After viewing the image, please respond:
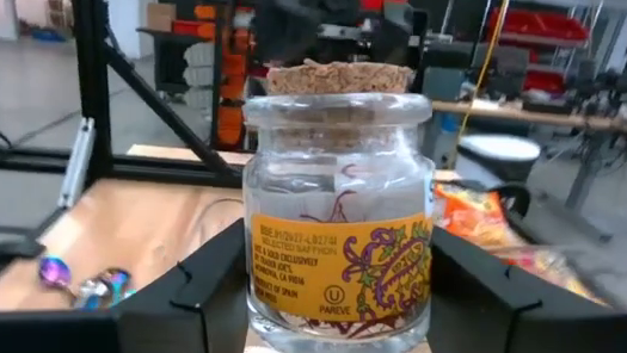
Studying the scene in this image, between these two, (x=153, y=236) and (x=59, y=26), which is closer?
(x=153, y=236)

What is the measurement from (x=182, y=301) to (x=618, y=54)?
5739 mm

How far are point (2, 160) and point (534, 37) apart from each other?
4.606m

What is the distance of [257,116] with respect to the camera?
0.082 m

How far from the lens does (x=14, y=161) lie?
0.628 metres

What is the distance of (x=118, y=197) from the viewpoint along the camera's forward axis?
23.80 inches

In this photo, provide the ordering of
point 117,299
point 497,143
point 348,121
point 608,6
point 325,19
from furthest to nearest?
point 608,6 → point 497,143 → point 117,299 → point 325,19 → point 348,121

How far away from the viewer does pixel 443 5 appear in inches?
164.50

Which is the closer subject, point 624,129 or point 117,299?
point 117,299

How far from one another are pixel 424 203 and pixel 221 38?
8.488ft

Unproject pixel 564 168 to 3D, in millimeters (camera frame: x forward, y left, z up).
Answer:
(3727, -2353, 76)

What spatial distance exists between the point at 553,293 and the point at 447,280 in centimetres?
1.9

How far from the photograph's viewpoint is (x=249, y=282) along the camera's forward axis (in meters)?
0.086

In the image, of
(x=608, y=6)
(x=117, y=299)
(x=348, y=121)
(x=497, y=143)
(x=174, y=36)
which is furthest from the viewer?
(x=608, y=6)

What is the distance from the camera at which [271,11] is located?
30.8 centimetres

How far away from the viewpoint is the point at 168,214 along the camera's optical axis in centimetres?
57.7

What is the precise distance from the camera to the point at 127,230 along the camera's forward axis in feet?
1.713

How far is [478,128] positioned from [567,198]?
3.639 feet

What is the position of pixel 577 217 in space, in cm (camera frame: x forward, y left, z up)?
(278.7, -184.3, -28.6)

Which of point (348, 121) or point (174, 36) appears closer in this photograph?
point (348, 121)

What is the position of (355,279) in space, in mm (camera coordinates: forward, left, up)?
(76, -8, -20)

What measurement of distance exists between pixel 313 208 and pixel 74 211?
1.937 feet

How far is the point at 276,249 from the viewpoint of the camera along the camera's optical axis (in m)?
0.079
